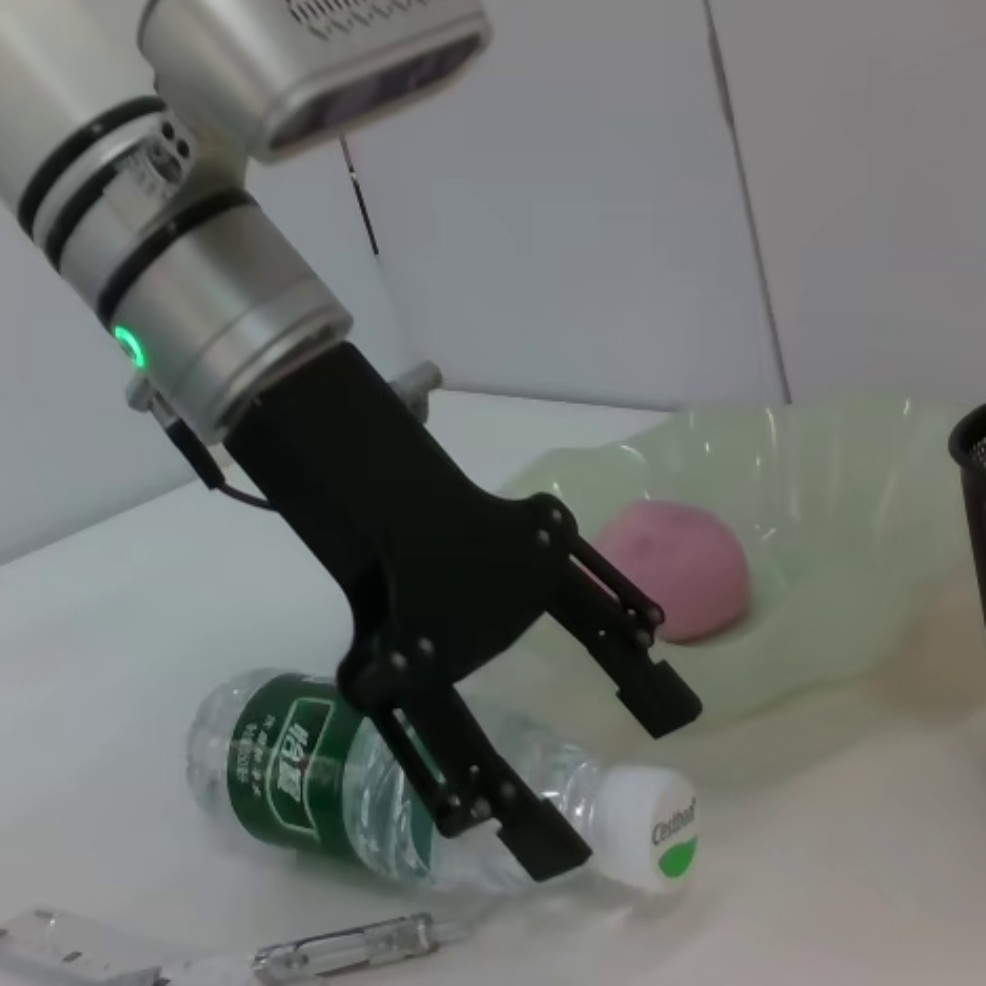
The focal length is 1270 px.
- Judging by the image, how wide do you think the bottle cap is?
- 2.8 centimeters
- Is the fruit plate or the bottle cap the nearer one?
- the bottle cap
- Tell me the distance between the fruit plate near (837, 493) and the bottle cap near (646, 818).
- 25.3 centimeters
